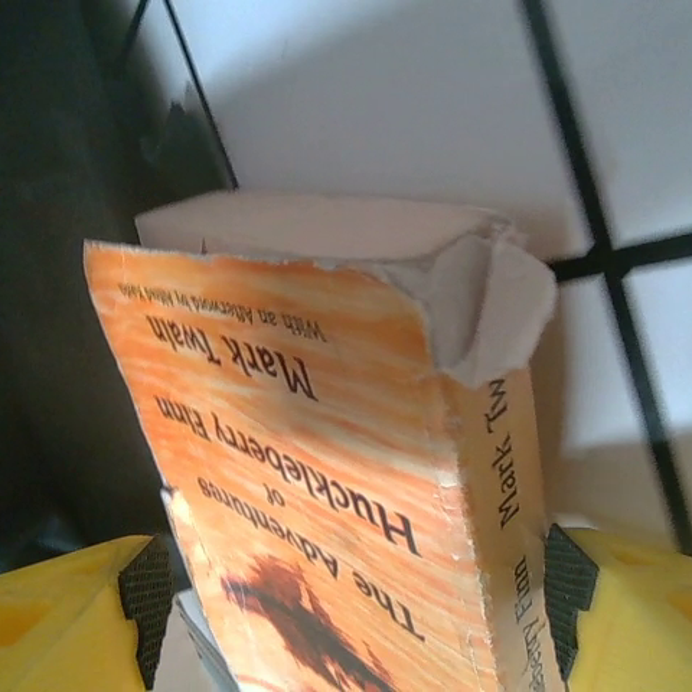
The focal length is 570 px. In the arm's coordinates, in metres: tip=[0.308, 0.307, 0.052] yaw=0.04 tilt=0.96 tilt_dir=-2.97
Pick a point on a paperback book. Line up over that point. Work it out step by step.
Paperback book: pixel (300, 433)
Spot straight below the gripper: (387, 541)
Offset right in the image ≈ -0.020 m
Offset up in the image ≈ 0.013 m
Image right, in the arm's axes = (cos(yaw), sin(yaw)) = (cos(0.04), sin(0.04)) = (0.999, 0.040)
Image up, in the arm's axes = (-sin(yaw), cos(yaw)) = (-0.040, 0.999)
Move = offset right × image right + offset up × image up = -0.020 × (0.999, 0.040) + 0.013 × (-0.040, 0.999) = (-0.021, 0.012) m
New position = tip + move = (0.308, 0.307) + (-0.021, 0.012) = (0.287, 0.319) m
Length of the move = √((-0.021)² + 0.012²) = 0.024 m
Lined up before the move (within 0.02 m)? 0.024 ≥ 0.02, so no
